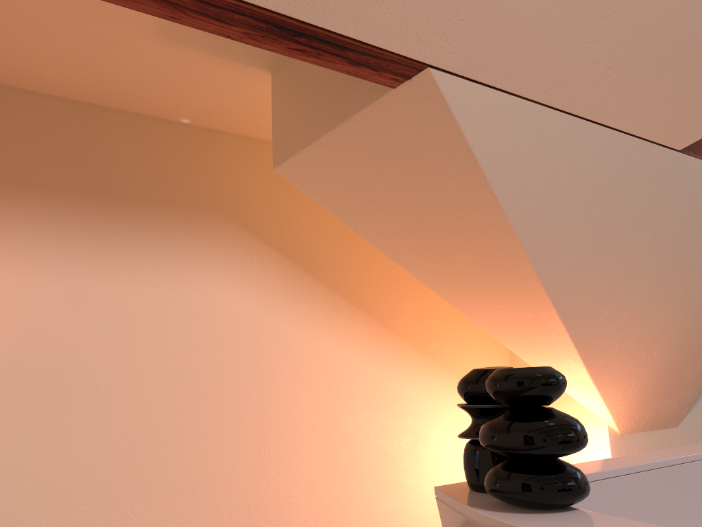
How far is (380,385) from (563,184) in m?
1.35

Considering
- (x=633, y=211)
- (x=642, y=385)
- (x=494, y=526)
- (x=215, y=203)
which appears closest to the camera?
(x=494, y=526)

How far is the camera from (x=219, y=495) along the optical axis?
233 cm

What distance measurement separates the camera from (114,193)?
2288 mm

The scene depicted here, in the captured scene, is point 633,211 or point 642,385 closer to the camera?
point 633,211

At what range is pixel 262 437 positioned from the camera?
2456 mm

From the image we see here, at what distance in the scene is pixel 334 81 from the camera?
5.78ft

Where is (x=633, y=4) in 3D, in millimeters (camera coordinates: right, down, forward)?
(683, -684, 1467)

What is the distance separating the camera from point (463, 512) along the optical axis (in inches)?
36.6

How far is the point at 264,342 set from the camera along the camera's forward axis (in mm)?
2524

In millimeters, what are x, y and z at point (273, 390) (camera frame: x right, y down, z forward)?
(-319, 425, 2512)

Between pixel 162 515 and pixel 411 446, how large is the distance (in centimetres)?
118

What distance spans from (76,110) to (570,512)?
2.19 meters

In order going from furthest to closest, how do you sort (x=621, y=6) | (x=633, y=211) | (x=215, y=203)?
(x=215, y=203) > (x=633, y=211) > (x=621, y=6)

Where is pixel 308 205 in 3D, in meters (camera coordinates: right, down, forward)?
(-0.20, -0.37, 2.76)

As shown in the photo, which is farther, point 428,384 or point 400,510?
point 428,384

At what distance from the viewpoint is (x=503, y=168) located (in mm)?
1672

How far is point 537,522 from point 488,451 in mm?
208

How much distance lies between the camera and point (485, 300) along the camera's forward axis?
7.38ft

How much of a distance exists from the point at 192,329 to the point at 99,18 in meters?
1.12

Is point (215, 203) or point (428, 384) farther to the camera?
point (428, 384)

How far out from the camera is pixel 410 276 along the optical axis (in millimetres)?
3028

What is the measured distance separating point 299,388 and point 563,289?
3.77 ft
